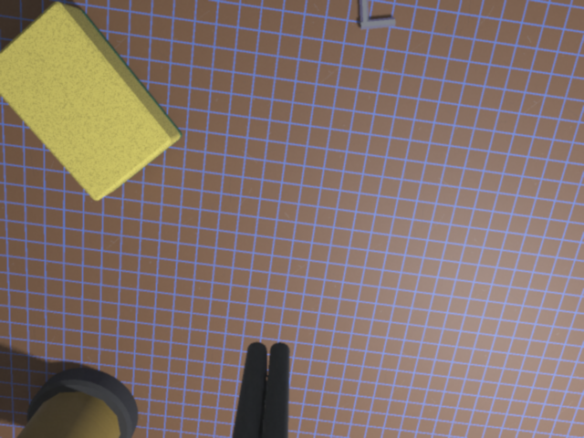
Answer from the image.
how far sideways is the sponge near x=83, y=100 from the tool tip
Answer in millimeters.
Approximately 132mm left.
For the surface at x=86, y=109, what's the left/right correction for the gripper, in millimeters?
Just about 131mm left.
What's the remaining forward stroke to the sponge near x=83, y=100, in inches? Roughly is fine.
Around 8in forward.
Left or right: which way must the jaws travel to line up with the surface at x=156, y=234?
Left, that's it.
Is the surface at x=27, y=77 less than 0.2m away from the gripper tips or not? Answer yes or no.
No
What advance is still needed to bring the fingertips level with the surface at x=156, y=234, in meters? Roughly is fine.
Approximately 0.25m.
